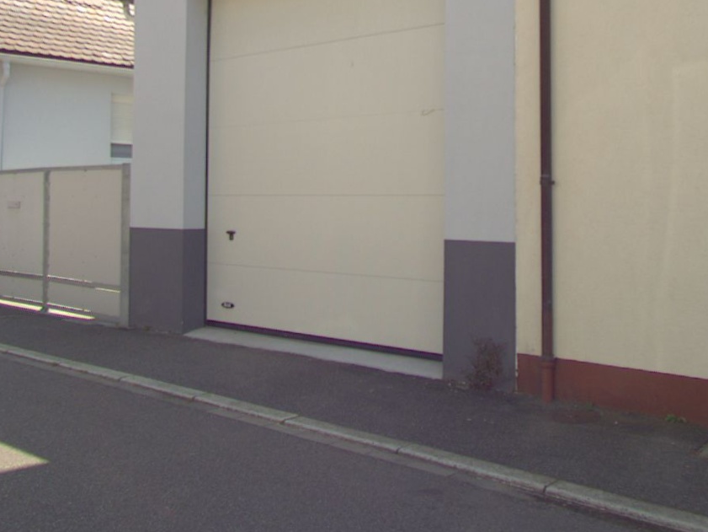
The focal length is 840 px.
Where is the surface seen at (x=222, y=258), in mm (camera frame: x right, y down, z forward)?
(-1433, -88, 9131)

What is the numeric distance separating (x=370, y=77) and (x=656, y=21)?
2.80 metres

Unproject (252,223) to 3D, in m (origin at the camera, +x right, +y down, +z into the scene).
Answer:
(-1.07, -0.44, 8.79)

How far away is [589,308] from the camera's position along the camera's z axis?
611cm

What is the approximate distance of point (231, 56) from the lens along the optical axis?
29.3 feet

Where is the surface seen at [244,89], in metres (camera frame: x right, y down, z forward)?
(-1.17, -1.83, 8.81)

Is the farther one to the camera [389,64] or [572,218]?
[389,64]

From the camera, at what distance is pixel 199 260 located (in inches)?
362

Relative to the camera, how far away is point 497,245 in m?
6.56

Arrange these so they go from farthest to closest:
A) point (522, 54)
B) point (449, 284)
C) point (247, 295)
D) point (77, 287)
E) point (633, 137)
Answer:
point (77, 287) → point (247, 295) → point (449, 284) → point (522, 54) → point (633, 137)

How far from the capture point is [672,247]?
225 inches

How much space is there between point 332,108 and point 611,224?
123 inches

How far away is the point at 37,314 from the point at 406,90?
6510 millimetres

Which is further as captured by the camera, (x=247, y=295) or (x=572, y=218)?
(x=247, y=295)

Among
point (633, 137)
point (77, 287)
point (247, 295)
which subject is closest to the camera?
point (633, 137)

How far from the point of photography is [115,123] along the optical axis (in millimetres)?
14551

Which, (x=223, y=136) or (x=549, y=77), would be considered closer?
(x=549, y=77)

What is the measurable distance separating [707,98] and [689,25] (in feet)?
1.59

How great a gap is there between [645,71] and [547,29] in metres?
0.77

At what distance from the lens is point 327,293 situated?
8.17 metres

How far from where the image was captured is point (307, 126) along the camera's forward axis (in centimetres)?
824

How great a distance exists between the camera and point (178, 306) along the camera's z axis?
9.11 metres

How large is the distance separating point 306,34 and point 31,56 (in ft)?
21.7
